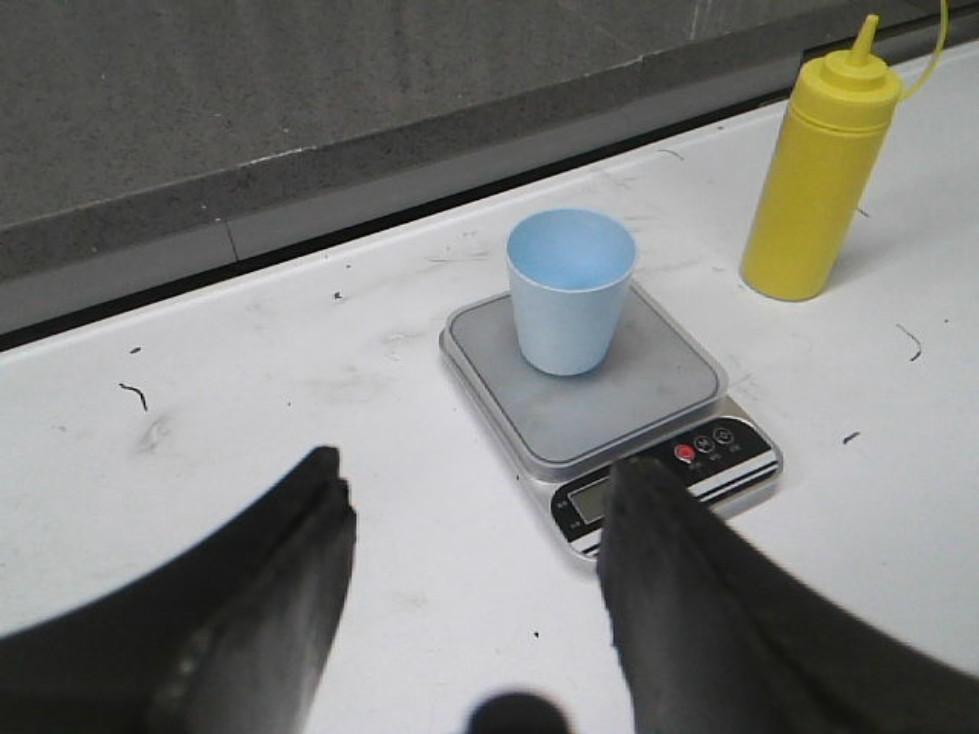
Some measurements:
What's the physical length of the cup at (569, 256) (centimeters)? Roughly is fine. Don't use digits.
Ten centimetres

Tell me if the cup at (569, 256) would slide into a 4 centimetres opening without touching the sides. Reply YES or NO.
NO

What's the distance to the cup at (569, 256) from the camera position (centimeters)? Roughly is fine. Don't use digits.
Forty-six centimetres

